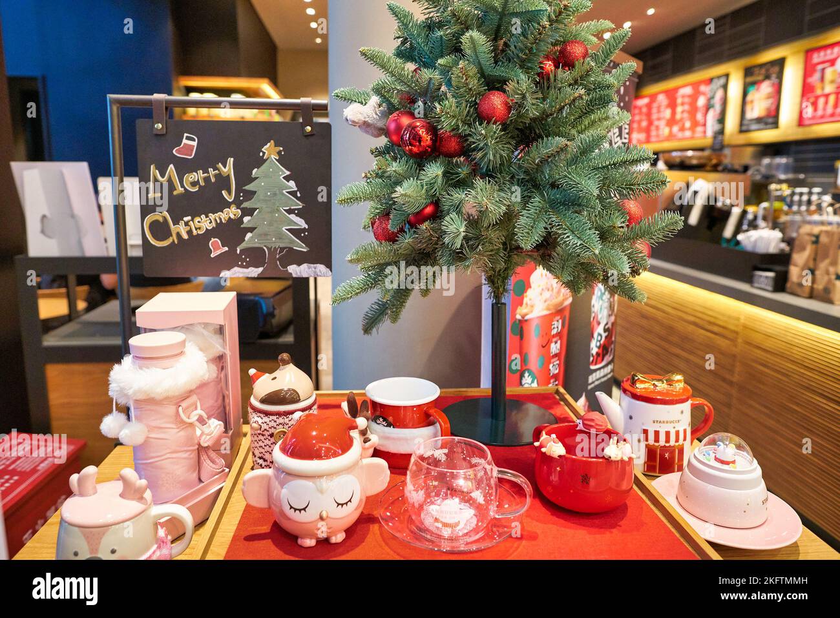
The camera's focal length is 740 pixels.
Q1. Looking at the picture, what's the actual width of the pink gift box at pixel 221,361? Roughly is fine. Use a full sentence.
A1. Edge to edge, the pink gift box at pixel 221,361 spans 11 cm.

Q2. Does the owl-shaped mug at pixel 318,478 measure less than 27 cm from side to side?
A2. Yes

Q3. How long would the pink gift box at pixel 221,361 be if I held it up to a ruler? Roughly is fine. Use a full sentence.
A3. In the real world, the longest dimension of the pink gift box at pixel 221,361 is about 24 cm.

Q4. Give the true size of the pink reindeer mug at pixel 117,520 along its longest axis. Roughly is fine. Use a full sentence.
A4. The longest side of the pink reindeer mug at pixel 117,520 is approximately 11 cm.

Q5. What length does the white ceramic plate have? Roughly is fine. Use a full sentence.
A5. The real-world length of the white ceramic plate comes to approximately 16 cm.

